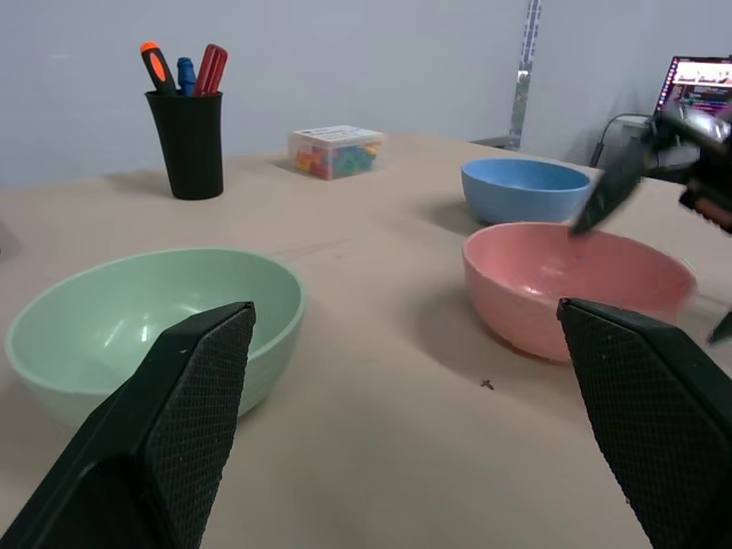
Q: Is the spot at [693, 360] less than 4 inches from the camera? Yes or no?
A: Yes
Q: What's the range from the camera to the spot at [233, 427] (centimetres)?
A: 8.8 centimetres
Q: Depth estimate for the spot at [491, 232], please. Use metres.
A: 0.336 metres
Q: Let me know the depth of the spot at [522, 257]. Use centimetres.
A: 35.1 centimetres
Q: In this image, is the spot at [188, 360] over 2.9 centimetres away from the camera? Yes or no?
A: Yes
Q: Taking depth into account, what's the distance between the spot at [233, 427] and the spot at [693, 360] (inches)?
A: 3.1 inches
